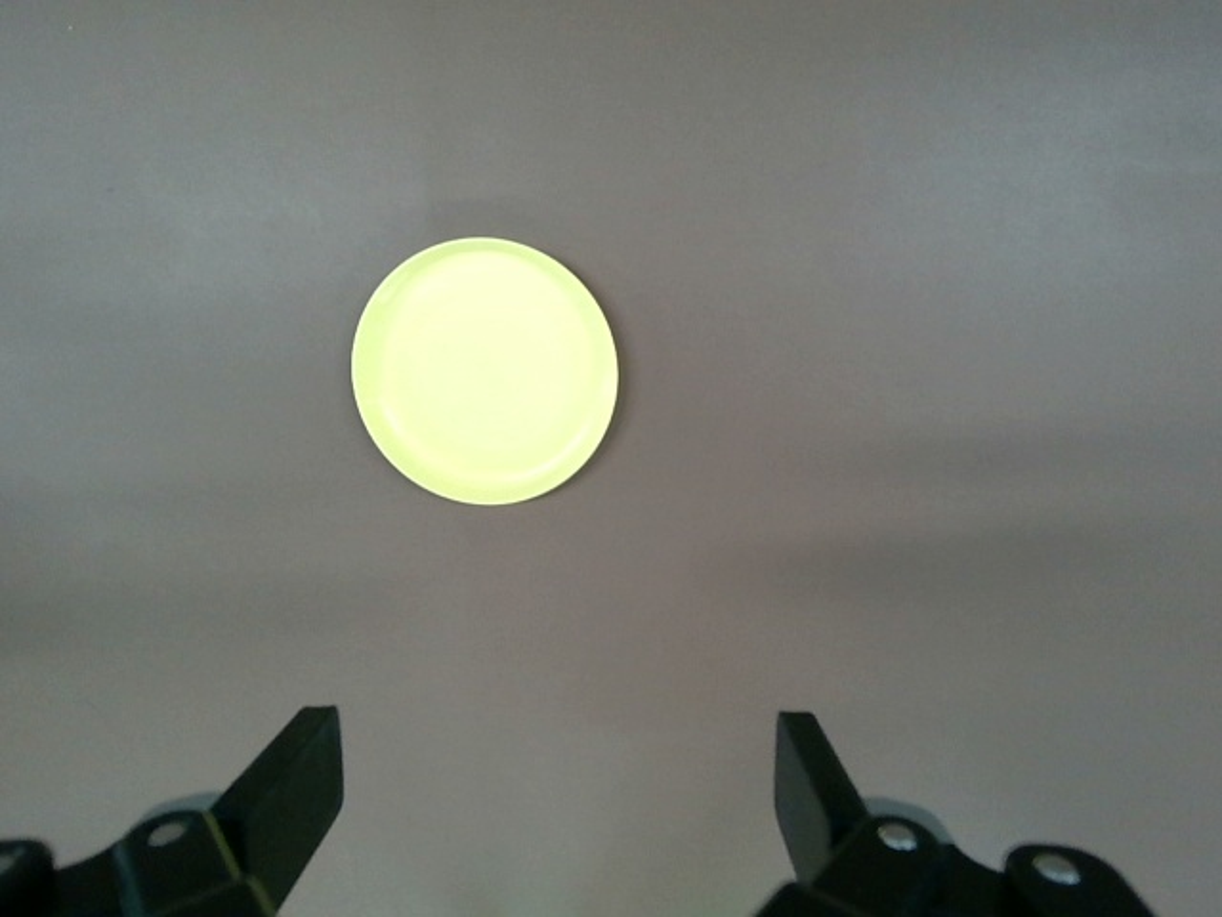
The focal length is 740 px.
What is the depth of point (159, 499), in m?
0.548
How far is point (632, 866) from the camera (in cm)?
60.5
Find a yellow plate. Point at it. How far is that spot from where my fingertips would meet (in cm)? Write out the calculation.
Where the fingertips would meet: pixel (567, 730), depth ≈ 16.4 cm
Yellow plate: pixel (485, 373), depth ≈ 52.2 cm
Forward = object depth - fingertip depth = 52.2 - 16.4 = 35.8 cm
Right of the fingertips ≈ -8.1 cm
Down from the fingertips ≈ -12.2 cm
Distance = √(forward² + right² + down²) = √(35.8² + (-8.1)² + (-12.2)²) = 38.7 cm
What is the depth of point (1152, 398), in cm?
52.1
